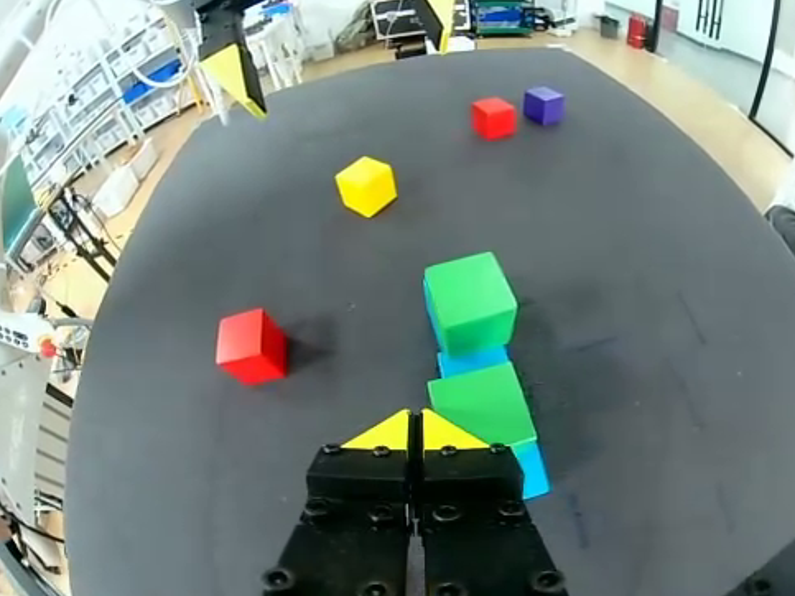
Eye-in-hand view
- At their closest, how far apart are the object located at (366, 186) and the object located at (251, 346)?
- 11 cm.
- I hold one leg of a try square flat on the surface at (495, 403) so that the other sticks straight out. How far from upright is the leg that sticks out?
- 2 deg.
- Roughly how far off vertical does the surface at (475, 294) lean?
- 88 deg.
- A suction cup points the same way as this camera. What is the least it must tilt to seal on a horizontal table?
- 36 deg.
